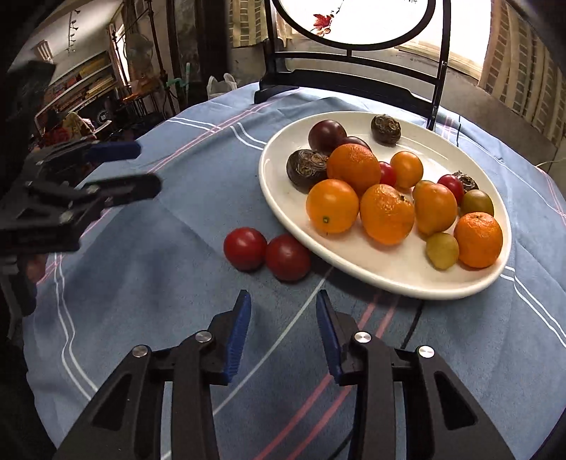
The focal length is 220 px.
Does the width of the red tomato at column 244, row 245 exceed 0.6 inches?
yes
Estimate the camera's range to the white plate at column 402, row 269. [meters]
about 0.137 meters
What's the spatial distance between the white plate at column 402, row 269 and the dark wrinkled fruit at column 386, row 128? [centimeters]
about 18.5 centimeters
